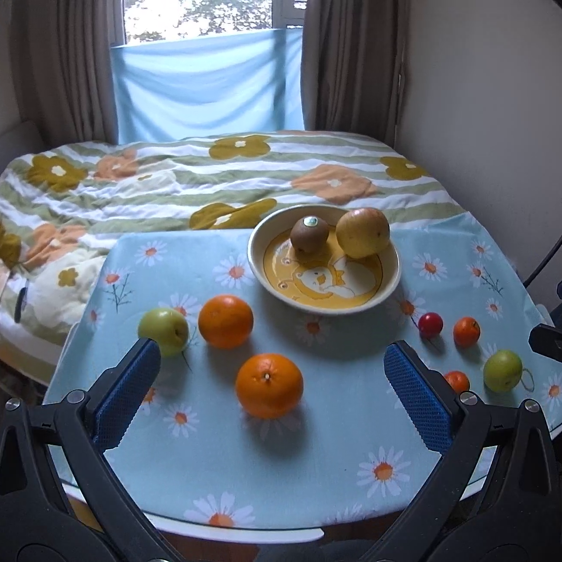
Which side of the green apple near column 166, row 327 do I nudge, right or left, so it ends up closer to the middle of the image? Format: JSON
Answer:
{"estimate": "left"}
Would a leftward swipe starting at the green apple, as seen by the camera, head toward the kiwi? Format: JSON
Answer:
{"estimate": "no"}
